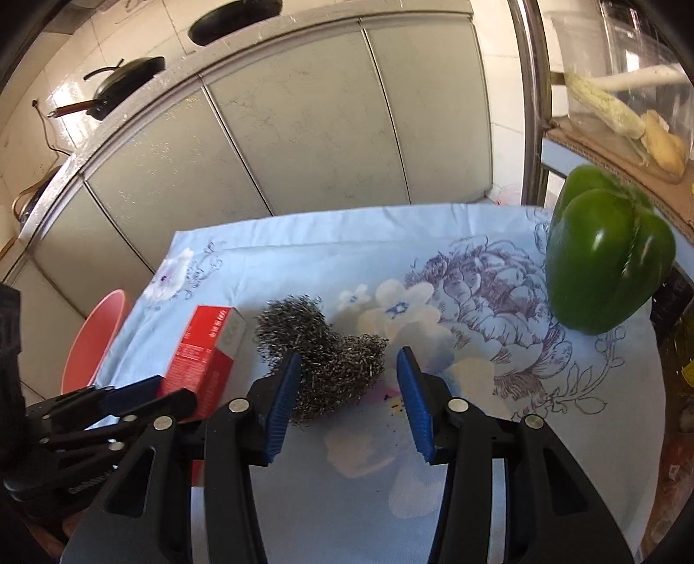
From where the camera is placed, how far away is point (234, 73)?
403 mm

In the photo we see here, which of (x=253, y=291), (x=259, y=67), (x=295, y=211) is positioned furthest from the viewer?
(x=295, y=211)

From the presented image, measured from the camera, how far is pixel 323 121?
556 mm

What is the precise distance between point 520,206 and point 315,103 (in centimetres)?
54.6

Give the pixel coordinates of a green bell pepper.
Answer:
[608,251]

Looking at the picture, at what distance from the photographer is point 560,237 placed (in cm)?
10.4

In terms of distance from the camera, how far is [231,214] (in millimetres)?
628

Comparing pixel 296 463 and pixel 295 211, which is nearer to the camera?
pixel 296 463

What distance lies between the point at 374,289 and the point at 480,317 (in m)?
0.074

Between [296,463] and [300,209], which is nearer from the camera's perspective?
[296,463]

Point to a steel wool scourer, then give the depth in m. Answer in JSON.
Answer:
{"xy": [321, 359], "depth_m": 0.129}

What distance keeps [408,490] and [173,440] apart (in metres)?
0.105

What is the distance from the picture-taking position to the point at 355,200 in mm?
733

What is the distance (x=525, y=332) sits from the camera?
12.9cm

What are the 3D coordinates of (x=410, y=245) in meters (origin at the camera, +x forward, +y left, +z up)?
(0.188, -0.046, 0.030)

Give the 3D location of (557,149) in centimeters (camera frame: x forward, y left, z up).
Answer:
(20.6, -24.2, 15.8)

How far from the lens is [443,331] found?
14.9cm

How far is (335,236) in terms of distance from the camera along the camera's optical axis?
217mm

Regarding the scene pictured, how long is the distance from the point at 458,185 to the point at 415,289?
0.811 m
